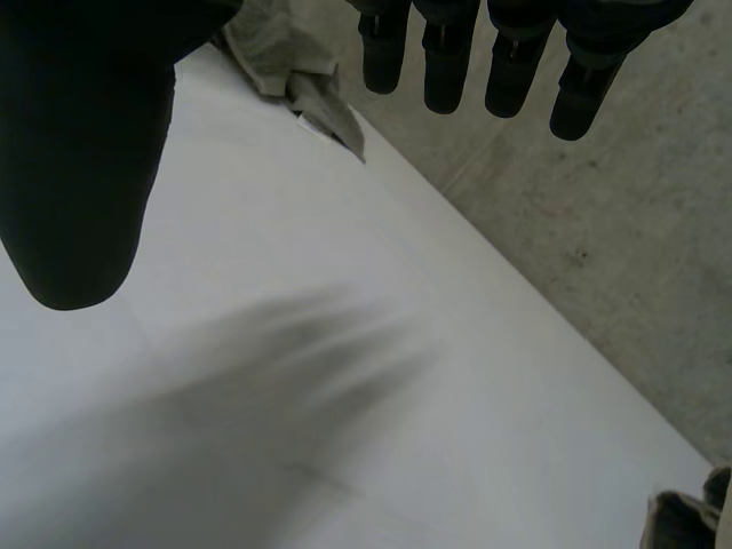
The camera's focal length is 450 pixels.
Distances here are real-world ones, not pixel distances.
distance from the spot at <707, 209> to the spot at <595, 240> is roughly 4.8 inches
Comparing how far the spot at <439, 528> and the spot at <595, 240> are from the camera, the nearer is the spot at <439, 528>.
The camera depth at the spot at <66, 347> is 6.9 inches.
Checking the spot at <707, 209> against the spot at <682, 530>, the one with less depth is the spot at <682, 530>.
The spot at <55, 357> and the spot at <225, 199> differ in depth, and the closer of them is the spot at <55, 357>.
